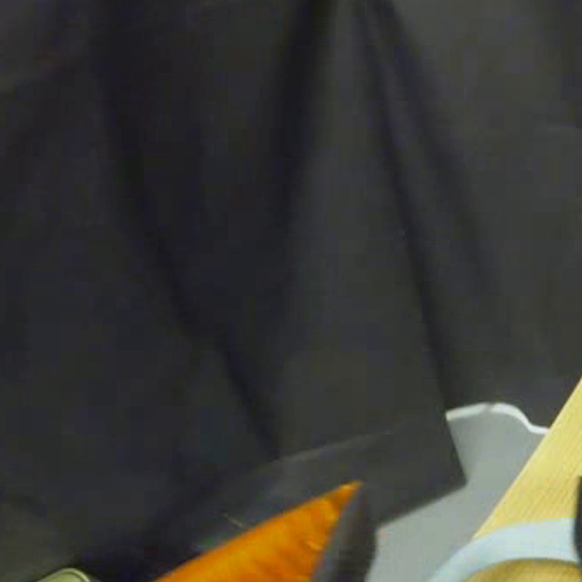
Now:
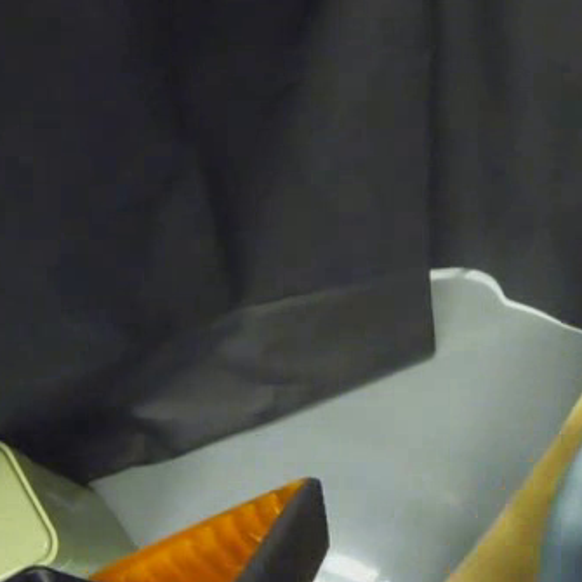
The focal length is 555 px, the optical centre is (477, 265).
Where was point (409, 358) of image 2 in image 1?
[442, 489]
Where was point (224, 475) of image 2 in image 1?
out of view
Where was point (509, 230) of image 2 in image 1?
[521, 365]
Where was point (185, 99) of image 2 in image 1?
[194, 298]
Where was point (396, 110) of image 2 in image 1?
[383, 279]
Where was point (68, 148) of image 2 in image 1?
[104, 345]
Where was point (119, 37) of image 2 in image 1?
[126, 256]
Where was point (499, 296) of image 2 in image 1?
[525, 423]
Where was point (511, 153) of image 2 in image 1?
[503, 297]
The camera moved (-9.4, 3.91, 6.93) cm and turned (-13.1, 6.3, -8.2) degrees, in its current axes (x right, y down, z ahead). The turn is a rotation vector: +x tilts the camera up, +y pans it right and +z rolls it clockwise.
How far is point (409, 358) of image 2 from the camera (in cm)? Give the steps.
Same point in image 1: (442, 489)
Lens distortion: too large to triangulate
Depth by eye ~ 93.8 cm
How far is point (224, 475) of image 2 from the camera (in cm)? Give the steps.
Same point in image 1: out of view, so can't triangulate
Depth by eye ~ 76.6 cm
